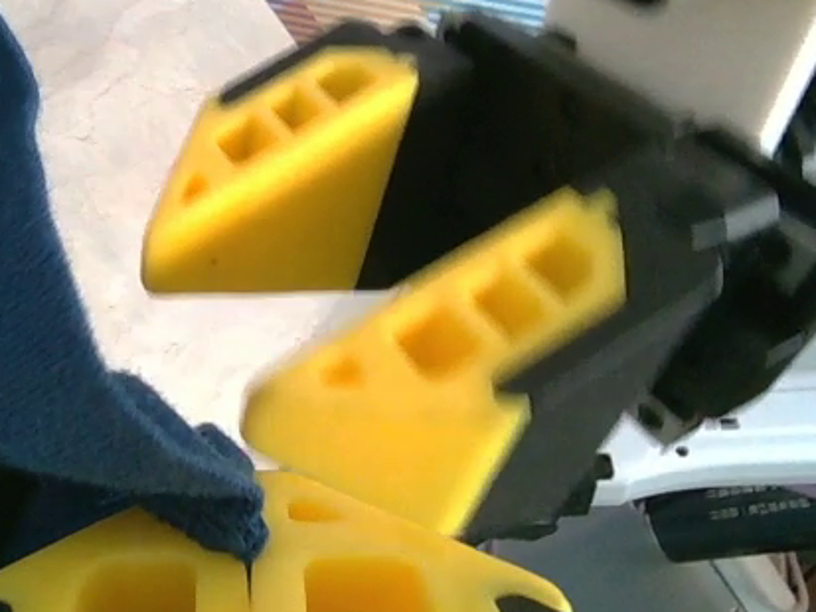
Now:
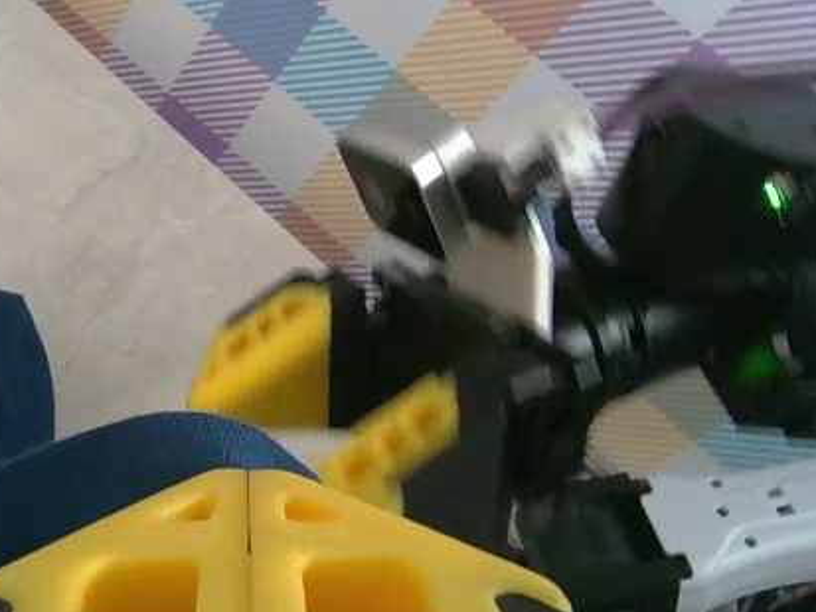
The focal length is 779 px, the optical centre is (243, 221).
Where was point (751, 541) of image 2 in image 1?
[683, 451]
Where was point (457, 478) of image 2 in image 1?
moved
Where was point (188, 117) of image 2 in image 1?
out of view
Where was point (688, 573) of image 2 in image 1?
[609, 474]
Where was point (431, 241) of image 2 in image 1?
moved
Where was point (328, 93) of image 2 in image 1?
out of view
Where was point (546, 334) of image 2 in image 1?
moved
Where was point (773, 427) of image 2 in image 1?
moved
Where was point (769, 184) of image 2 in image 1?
moved
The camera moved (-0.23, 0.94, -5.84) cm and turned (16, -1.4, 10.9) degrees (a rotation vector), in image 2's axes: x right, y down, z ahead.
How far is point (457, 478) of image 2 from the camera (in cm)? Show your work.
Same point in image 1: it moved, so can't triangulate
Depth ≈ 19.7 cm
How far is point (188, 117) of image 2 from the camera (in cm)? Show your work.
Same point in image 1: out of view, so can't triangulate
Depth ≈ 83.1 cm
